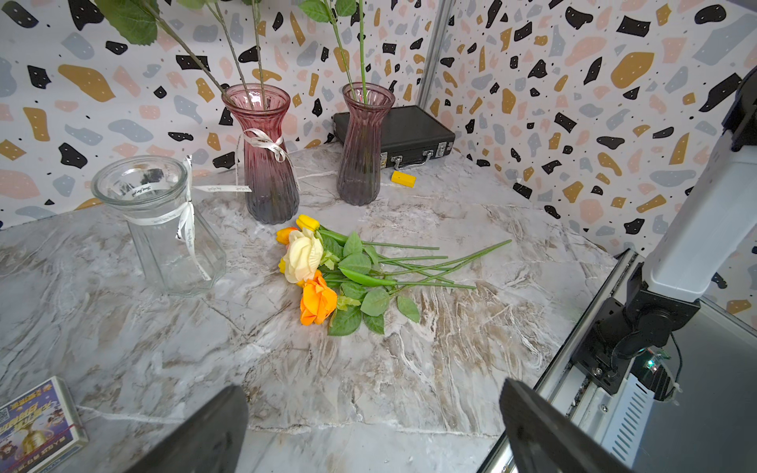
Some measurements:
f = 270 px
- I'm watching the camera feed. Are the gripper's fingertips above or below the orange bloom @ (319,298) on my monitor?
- below
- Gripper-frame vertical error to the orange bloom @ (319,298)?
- down: 0.158 m
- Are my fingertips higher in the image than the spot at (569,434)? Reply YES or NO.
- YES
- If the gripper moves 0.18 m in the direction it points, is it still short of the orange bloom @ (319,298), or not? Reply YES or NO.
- YES
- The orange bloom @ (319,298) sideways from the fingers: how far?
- left: 0.082 m
